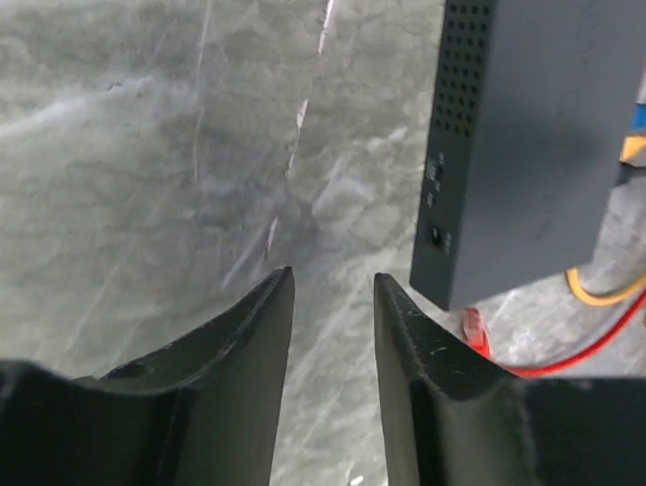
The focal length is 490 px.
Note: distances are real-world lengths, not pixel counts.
Operator: How much distance lies between pixel (111, 286) and pixel (19, 153), point to point?
Robot: ~1.8 inches
Operator: Can you tell how far pixel (73, 170) is from the camera?
Robot: ~5.1 inches
Operator: What's the distance to pixel (356, 93) from the camera position?
Robot: ~6.4 inches
Operator: Not the pixel distance, the real one: how far is pixel (356, 93) from pixel (190, 253)?
Robot: ~3.0 inches
Operator: Depth to pixel (111, 286), please.
Robot: ~5.9 inches
Operator: What's the distance from my viewpoint to pixel (445, 131)?
Robot: ~7.0 inches
Operator: Depth estimate for pixel (190, 253), please.
Robot: ~6.2 inches
Operator: If I'm looking through this camera, how far away is pixel (282, 412)?
Robot: ~8.2 inches
